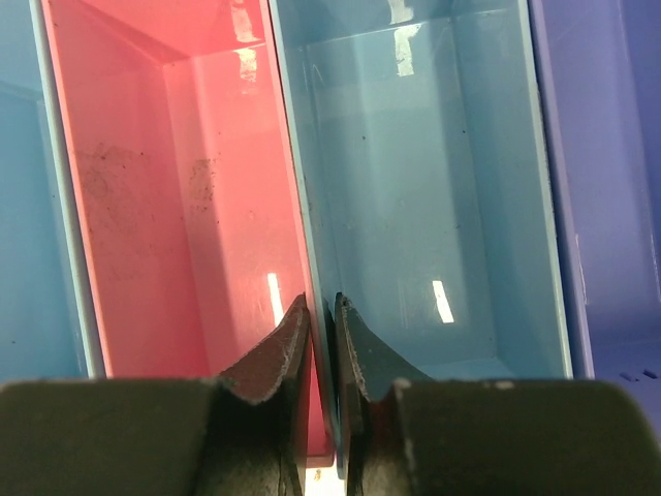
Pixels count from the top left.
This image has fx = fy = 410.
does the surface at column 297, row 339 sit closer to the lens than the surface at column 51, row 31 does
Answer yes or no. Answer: Yes.
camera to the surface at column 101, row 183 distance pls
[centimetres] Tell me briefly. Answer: Maybe 14 centimetres.
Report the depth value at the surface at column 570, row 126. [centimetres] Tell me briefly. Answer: Depth: 18 centimetres.
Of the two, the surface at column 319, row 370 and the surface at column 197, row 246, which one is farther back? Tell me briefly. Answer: That's the surface at column 197, row 246.
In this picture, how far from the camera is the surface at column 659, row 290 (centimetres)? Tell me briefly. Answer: It's about 18 centimetres away.
